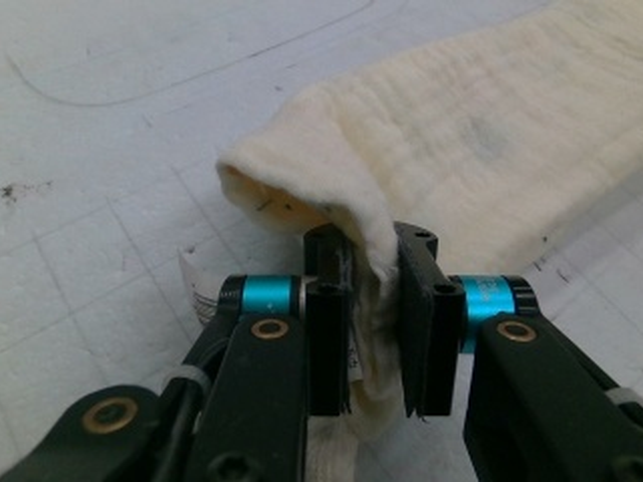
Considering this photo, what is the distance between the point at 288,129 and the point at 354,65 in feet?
0.242

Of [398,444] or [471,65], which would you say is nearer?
[398,444]

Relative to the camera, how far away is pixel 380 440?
0.085m

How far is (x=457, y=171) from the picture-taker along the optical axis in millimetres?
122

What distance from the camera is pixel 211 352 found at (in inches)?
2.73

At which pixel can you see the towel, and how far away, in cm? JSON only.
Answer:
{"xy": [501, 151], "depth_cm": 12.4}

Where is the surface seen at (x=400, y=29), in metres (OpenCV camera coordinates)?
(0.031, -0.084, 0.172)

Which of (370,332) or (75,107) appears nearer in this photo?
(370,332)

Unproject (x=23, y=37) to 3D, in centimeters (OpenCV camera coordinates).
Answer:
(-10.3, -7.0, 14.9)

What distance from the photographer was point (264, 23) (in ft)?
0.543

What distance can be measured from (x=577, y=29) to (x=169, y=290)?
16.5 centimetres

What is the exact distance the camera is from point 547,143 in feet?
0.410

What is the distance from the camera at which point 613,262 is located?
0.128m

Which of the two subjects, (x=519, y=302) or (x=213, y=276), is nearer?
(x=519, y=302)

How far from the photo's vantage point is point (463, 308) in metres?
0.072

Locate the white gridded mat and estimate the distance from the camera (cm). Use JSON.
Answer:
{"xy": [49, 151], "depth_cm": 12.8}

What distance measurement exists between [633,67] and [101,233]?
17.6 cm

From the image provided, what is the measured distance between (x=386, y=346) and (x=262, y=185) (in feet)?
0.141

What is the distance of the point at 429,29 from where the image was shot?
17.4 cm
